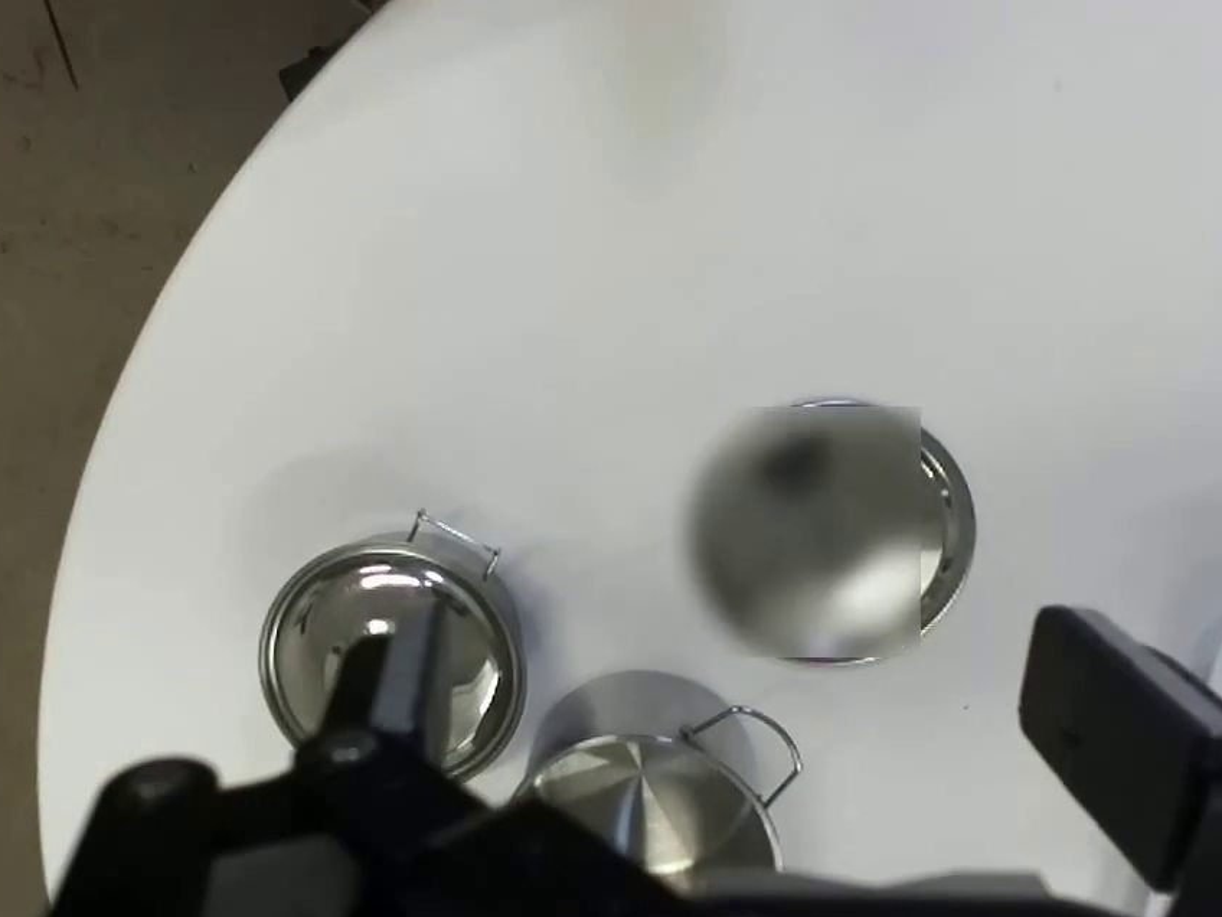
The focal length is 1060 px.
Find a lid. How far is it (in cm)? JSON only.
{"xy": [836, 535], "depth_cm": 38.9}
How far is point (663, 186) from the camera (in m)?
0.37
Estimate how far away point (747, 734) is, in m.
0.41
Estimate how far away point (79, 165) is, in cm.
117.6
